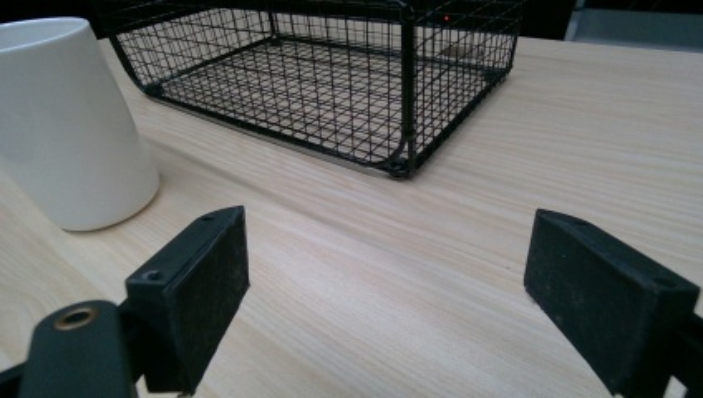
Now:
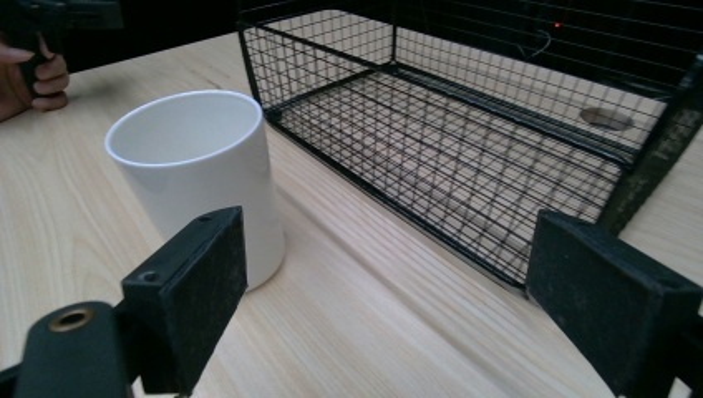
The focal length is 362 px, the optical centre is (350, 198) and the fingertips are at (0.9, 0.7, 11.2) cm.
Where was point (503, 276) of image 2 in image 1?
[363, 160]
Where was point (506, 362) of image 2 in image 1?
[369, 223]
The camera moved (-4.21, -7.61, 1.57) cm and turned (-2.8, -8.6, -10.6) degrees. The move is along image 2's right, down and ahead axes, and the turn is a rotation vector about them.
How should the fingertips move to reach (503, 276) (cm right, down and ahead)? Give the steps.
In image 1: (363, 160)
Lens distortion: small
Corrected for the turn = (363, 160) rotated by (2.8, 8.6, 10.6) degrees = (427, 149)
Disparity in y = 149 - 276 = -127 px
Pixels from centre = 149 - 198 = -49 px
Depth = (focal length · move down - pixels from centre · move ahead) / disparity = (362 · (-7.61) - (-49) · 1.57) / (-127) = (-2754.82 - (-76.93)) / (-127) = -2677.89 / (-127) = 21.1 cm
Right of the camera = (x - centre x) · depth / focal length = (503 - 350) · 21.1 / 362 = 8.9 cm
Down from the camera = (y - centre y) · depth / focal length = (276 - 198) · 21.1 / 362 = 4.5 cm
From the fingertips = (right, down, depth) - fingertips = (8.9, 4.5, 21.1) - (0.9, 0.7, 11.2) = (8.0, 3.8, 9.9) cm
Between the fingers? no
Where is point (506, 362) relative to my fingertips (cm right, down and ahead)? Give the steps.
In image 1: (369, 223)
Lens distortion: small
Corrected for the turn = (369, 223) rotated by (2.8, 8.6, 10.6) degrees = (421, 214)
Disparity in y = 214 - 362 = -148 px
Pixels from centre = 214 - 198 = 16 px
Depth = (focal length · move down - pixels from centre · move ahead) / disparity = (362 · (-7.61) - 16 · 1.57) / (-148) = (-2754.82 - 25.12) / (-148) = -2779.94 / (-148) = 18.8 cm
Right of the camera = (x - centre x) · depth / focal length = (506 - 350) · 18.8 / 362 = 8.1 cm
Down from the camera = (y - centre y) · depth / focal length = (362 - 198) · 18.8 / 362 = 8.5 cm
From the fingertips = (right, down, depth) - fingertips = (8.1, 8.5, 18.8) - (0.9, 0.7, 11.2) = (7.2, 7.8, 7.6) cm
Between the fingers? no
